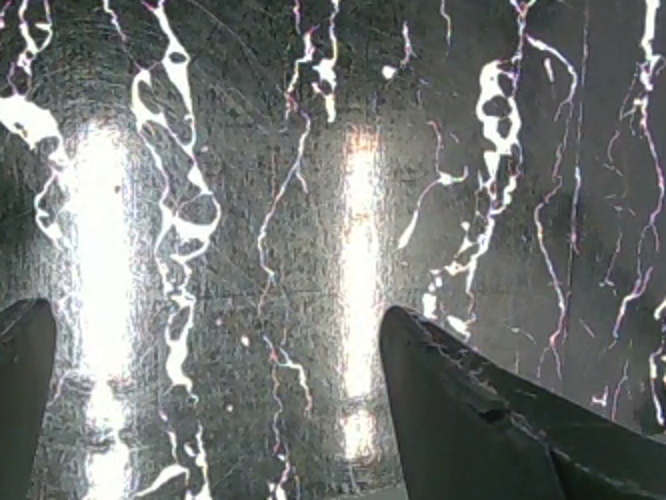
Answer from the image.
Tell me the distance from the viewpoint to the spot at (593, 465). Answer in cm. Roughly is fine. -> about 8 centimeters
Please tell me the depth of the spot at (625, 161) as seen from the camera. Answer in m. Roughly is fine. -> about 0.42 meters
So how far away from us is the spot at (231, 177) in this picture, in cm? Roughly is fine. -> about 32 centimeters
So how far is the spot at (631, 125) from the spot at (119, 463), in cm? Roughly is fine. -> about 30 centimeters
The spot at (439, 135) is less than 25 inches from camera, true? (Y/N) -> Y
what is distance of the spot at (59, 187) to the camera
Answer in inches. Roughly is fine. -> about 11 inches
